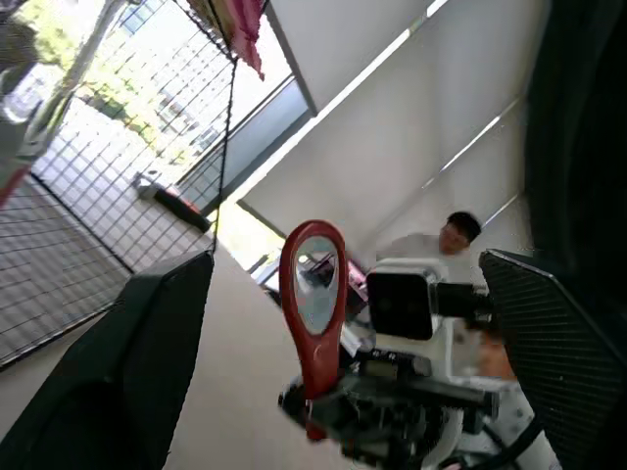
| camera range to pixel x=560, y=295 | 0.070 meters |
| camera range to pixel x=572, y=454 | 0.067 meters |
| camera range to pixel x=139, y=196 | 0.571 meters |
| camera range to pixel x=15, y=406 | 0.167 meters |
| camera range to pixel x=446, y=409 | 0.181 meters |
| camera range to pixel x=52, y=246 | 0.287 meters |
